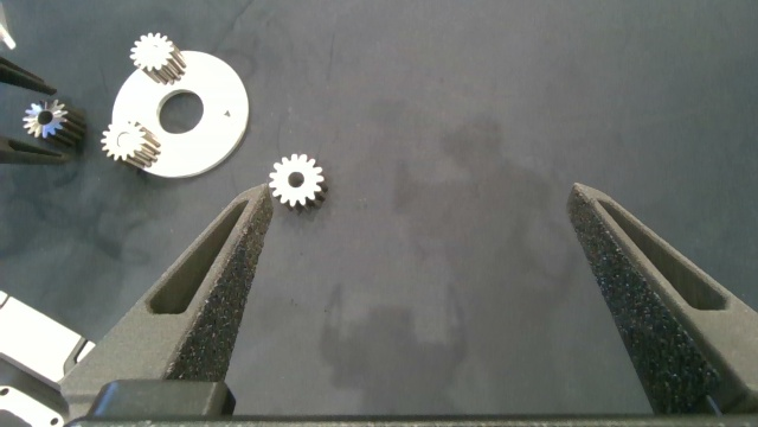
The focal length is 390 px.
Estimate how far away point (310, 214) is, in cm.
37.7
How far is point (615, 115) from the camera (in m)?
0.39
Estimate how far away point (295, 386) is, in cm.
34.5
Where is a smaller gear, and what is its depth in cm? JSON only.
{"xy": [130, 144], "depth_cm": 35.4}
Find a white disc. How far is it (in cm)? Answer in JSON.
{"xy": [196, 148], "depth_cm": 38.2}
